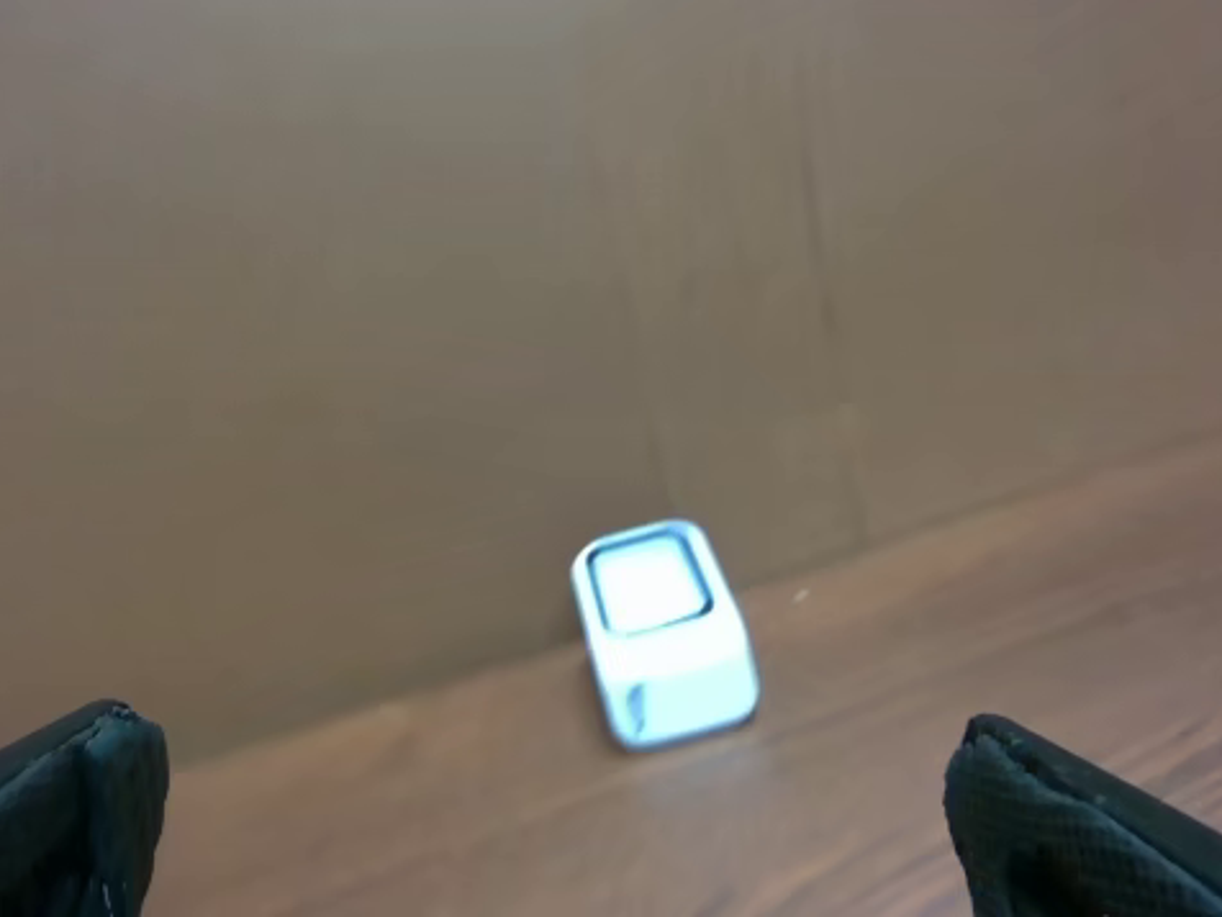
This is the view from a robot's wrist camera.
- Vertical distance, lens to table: 34.0 cm
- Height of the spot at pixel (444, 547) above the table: 9.9 cm
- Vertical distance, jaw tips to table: 27.8 cm
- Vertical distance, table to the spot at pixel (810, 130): 31.4 cm
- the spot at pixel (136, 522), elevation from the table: 18.2 cm
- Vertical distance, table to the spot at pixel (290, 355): 26.3 cm
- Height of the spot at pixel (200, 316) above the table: 30.3 cm
